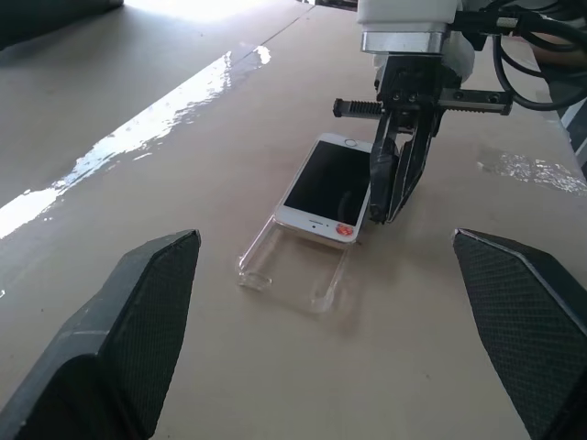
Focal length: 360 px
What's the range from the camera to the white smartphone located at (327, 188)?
24.8 cm
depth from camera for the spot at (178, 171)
26.7 cm
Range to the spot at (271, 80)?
38.8 cm
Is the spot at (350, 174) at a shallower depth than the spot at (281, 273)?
no
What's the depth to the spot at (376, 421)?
15.7 cm
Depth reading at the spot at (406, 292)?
20.8 cm
